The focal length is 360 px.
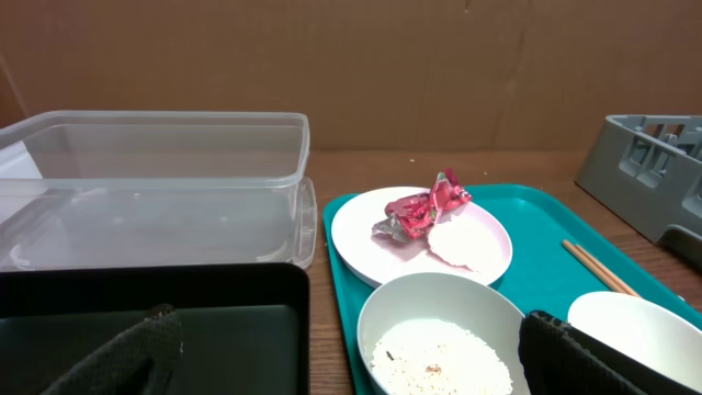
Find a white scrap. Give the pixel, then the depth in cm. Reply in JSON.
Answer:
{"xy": [461, 244], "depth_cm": 38.7}

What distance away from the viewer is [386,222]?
1.246 ft

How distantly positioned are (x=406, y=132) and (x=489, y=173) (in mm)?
154

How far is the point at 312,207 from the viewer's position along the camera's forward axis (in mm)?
440

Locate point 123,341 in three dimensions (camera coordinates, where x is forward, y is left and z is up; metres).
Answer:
(0.072, 0.047, -0.029)

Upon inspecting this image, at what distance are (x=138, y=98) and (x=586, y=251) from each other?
0.640 meters

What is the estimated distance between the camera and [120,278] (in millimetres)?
286

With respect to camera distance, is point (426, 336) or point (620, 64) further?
point (620, 64)

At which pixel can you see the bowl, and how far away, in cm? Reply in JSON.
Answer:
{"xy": [445, 336], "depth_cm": 27.2}

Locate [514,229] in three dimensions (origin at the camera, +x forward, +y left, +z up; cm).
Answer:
(42.1, -19.3, -3.7)

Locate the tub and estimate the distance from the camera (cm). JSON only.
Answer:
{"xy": [154, 188], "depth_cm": 28.7}

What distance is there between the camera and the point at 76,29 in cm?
48.7

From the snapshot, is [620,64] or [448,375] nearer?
[448,375]

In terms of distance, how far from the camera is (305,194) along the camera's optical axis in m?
0.468

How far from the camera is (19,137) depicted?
369 millimetres

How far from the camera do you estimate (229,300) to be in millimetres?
305

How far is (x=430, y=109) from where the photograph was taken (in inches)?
23.42

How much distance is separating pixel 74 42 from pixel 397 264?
0.540 m

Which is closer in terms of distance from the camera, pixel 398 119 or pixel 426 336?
pixel 426 336

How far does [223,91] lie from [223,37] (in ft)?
0.256
